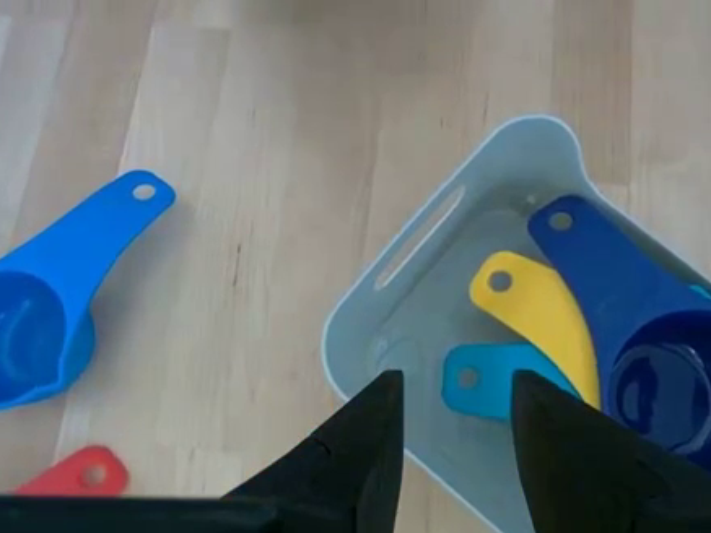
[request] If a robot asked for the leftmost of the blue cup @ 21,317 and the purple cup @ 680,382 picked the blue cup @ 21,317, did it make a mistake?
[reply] no
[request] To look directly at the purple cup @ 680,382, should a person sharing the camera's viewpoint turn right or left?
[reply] right
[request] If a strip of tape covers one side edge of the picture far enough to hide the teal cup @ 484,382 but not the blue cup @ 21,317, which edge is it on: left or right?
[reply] right
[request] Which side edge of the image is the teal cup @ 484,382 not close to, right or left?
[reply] left
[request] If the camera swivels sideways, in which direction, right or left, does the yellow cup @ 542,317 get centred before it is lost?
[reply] right
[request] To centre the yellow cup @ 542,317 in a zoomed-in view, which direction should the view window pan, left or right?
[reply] right
